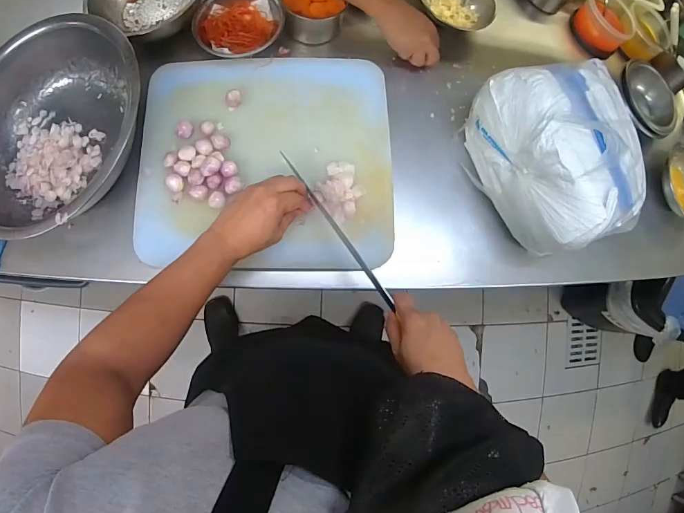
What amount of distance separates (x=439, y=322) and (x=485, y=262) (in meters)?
0.231

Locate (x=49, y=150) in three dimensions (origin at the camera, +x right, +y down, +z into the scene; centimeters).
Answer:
(-48.7, -17.4, 57.8)

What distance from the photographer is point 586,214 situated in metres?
0.518

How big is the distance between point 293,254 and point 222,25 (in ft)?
1.353

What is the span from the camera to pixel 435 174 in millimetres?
693

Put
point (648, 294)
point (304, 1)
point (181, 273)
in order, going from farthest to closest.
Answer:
1. point (648, 294)
2. point (304, 1)
3. point (181, 273)

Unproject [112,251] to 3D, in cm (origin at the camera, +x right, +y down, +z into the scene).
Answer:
(-34.8, -0.4, 58.4)

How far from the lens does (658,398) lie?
1.616 metres

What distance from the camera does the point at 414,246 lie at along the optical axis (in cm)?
69.5

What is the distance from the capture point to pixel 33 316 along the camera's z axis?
1315 millimetres

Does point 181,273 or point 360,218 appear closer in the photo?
point 181,273

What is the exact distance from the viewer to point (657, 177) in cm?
70.1

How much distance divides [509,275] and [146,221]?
584 millimetres

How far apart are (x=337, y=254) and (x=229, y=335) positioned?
2.989ft

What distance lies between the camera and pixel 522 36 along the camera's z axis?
0.737 metres

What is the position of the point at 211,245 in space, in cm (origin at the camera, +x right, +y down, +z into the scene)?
(-15.4, -1.2, 48.9)

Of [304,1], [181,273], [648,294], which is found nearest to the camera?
[181,273]

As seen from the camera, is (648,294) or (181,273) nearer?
(181,273)

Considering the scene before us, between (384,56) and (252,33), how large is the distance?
23.5 centimetres

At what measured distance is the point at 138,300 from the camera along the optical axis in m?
0.421

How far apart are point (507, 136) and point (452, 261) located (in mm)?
222

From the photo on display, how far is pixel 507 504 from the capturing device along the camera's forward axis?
18.8 cm
